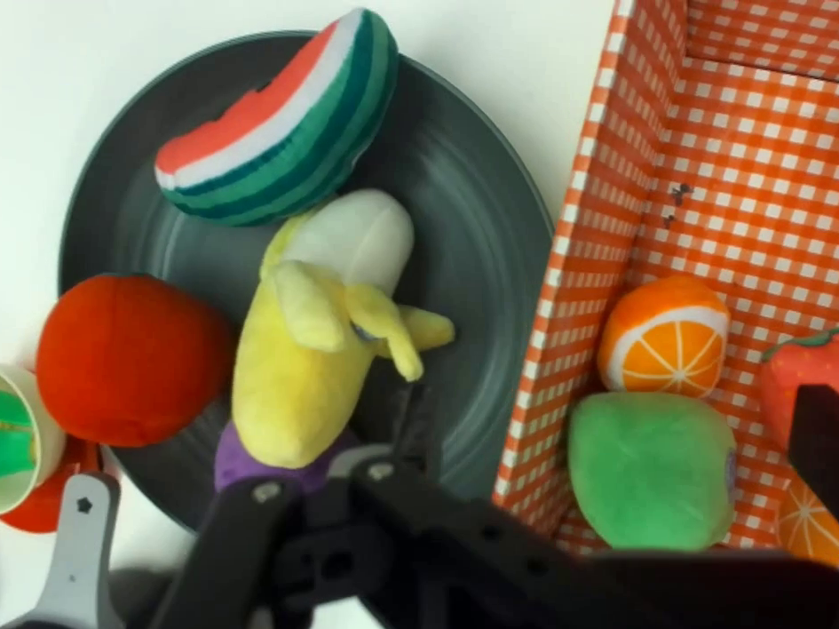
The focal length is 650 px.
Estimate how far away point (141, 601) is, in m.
0.34
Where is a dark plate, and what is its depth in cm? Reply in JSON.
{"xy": [439, 161], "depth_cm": 30.7}
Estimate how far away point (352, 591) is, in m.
0.12
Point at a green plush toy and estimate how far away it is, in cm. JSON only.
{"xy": [652, 454], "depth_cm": 23.5}
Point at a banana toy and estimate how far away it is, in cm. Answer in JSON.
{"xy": [325, 322], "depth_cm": 23.2}
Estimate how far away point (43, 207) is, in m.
0.36
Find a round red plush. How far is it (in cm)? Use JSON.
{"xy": [135, 343], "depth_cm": 28.0}
